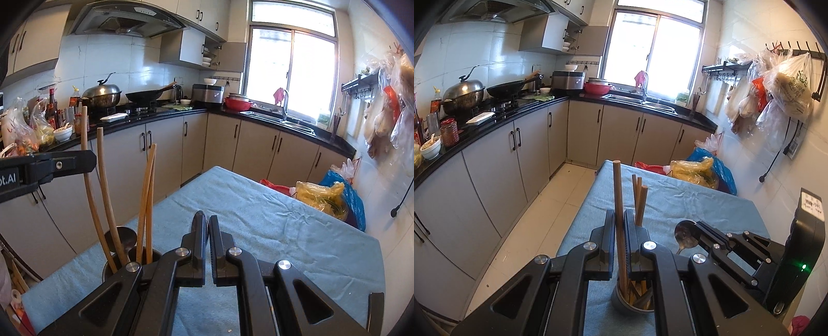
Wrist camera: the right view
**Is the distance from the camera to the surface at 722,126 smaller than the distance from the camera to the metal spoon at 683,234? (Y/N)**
N

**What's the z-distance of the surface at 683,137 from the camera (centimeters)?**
138.1

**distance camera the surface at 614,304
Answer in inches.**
7.8

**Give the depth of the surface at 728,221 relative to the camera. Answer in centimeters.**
43.1

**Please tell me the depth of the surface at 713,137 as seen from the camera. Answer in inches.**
43.6

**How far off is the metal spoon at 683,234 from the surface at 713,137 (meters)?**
1.196

